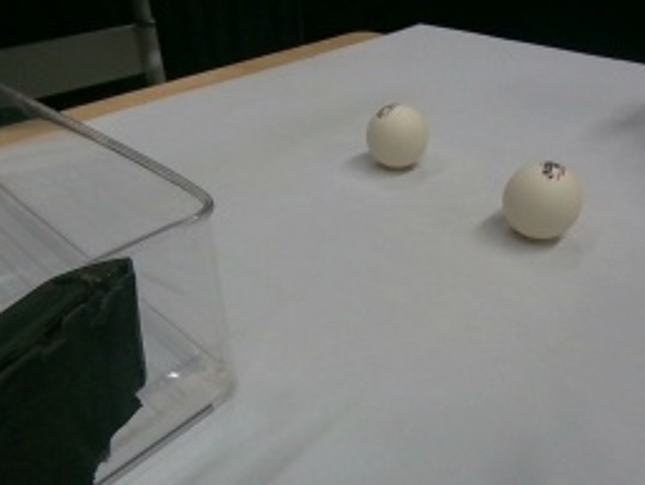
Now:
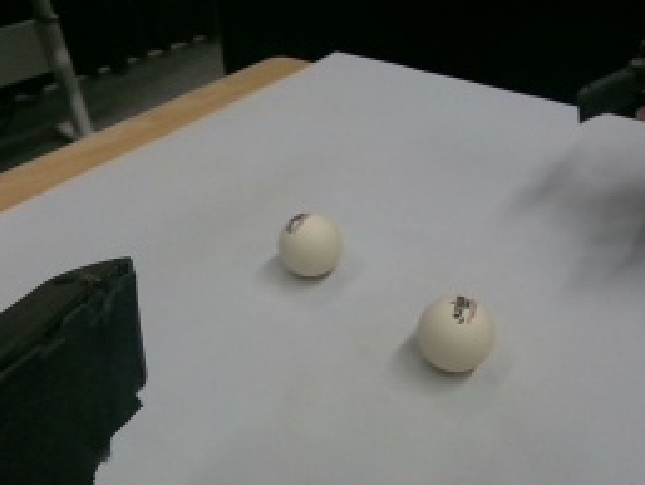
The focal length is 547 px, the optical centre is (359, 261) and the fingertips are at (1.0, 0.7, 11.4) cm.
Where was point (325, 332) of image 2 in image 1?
[409, 208]
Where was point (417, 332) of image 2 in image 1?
[503, 206]
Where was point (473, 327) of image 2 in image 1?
[562, 185]
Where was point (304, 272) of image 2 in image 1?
[391, 162]
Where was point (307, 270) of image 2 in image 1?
[394, 158]
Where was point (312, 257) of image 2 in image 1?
[400, 141]
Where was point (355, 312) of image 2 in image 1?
[439, 196]
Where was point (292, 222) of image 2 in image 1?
[382, 110]
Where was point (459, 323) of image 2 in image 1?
[548, 179]
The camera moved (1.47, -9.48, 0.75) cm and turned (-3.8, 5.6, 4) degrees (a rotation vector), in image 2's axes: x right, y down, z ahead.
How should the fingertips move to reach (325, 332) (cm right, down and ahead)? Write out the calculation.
In image 1: (409, 208)
Lens distortion: small
With the camera's turn undone = (409, 208) rotated by (3.8, -5.6, -4) degrees = (351, 170)
Shift in y = 170 - 332 = -162 px
Pixels from centre = 170 - 261 = -91 px
Depth = (focal length * move down - pixels from centre * move ahead) / shift = (547 * (-9.48) - (-91) * 0.75) / (-162) = (-5185.56 - (-68.25)) / (-162) = -5117.31 / (-162) = 31.6 cm
Right of the camera = (x - centre x) * depth / focal length = (325 - 359) * 31.6 / 547 = -2.0 cm
Down from the camera = (y - centre y) * depth / focal length = (332 - 261) * 31.6 / 547 = 4.1 cm
From the fingertips = (right, down, depth) - fingertips = (-2.0, 4.1, 31.6) - (1.0, 0.7, 11.4) = (-3.0, 3.4, 20.2) cm
Between the fingers? no
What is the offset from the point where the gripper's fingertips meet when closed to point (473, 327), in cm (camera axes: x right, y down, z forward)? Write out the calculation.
In image 1: (562, 185)
Lens distortion: small
With the camera's turn undone = (562, 185) rotated by (3.8, -5.6, -4) degrees = (498, 139)
Shift in y = 139 - 327 = -188 px
Pixels from centre = 139 - 261 = -122 px
Depth = (focal length * move down - pixels from centre * move ahead) / shift = (547 * (-9.48) - (-122) * 0.75) / (-188) = (-5185.56 - (-91.5)) / (-188) = -5094.06 / (-188) = 27.1 cm
Right of the camera = (x - centre x) * depth / focal length = (473 - 359) * 27.1 / 547 = 5.6 cm
Down from the camera = (y - centre y) * depth / focal length = (327 - 261) * 27.1 / 547 = 3.3 cm
From the fingertips = (right, down, depth) - fingertips = (5.6, 3.3, 27.1) - (1.0, 0.7, 11.4) = (4.6, 2.6, 15.7) cm
Between the fingers? no
